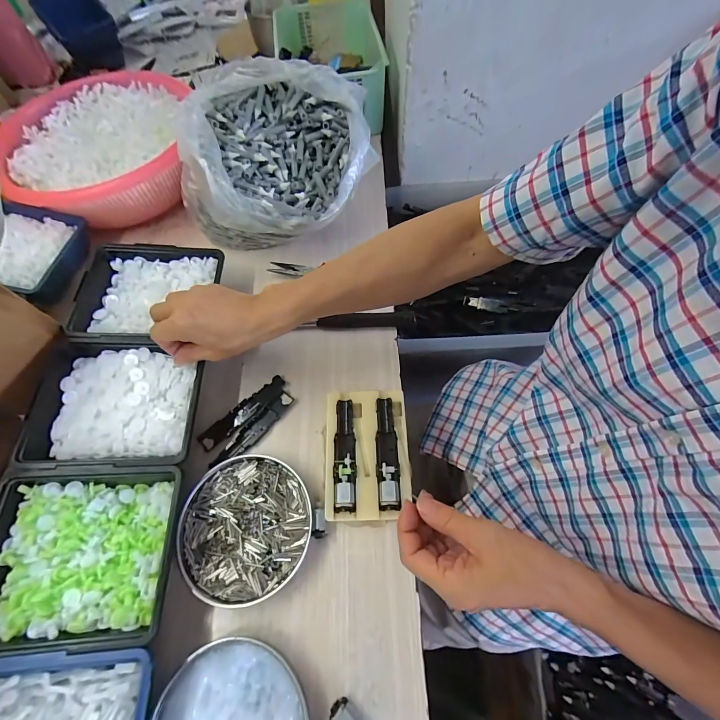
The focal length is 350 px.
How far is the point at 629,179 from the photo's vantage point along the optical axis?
22.7 cm

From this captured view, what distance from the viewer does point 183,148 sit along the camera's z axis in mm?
446

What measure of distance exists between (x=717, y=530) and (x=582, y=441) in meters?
0.119

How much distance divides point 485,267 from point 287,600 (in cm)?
38.2

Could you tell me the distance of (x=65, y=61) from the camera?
34.96 inches

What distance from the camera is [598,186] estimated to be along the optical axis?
239mm

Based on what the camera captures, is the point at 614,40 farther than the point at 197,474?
Yes

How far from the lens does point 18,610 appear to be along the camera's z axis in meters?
0.295

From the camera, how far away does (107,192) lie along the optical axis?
0.504 metres

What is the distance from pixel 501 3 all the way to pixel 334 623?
2.573ft

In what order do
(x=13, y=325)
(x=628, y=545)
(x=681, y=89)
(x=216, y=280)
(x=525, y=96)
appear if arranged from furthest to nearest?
1. (x=525, y=96)
2. (x=216, y=280)
3. (x=13, y=325)
4. (x=628, y=545)
5. (x=681, y=89)

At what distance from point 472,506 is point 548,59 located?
672 mm

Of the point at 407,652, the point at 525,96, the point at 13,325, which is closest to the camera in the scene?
the point at 407,652

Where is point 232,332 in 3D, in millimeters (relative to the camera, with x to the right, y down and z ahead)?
(-129, -28, 352)

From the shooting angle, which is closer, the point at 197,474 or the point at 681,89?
the point at 681,89

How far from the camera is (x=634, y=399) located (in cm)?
25.4

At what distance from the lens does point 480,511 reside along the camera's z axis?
1.438 ft

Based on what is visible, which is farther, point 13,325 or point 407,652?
point 13,325

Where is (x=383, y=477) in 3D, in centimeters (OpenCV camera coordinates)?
(2.4, 12.3, 36.5)

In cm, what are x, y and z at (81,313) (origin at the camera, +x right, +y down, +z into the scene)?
(-34.5, -5.7, 43.0)

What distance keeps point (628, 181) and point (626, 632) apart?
299mm

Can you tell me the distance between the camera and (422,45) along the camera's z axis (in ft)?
1.661

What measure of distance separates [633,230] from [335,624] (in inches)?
16.06
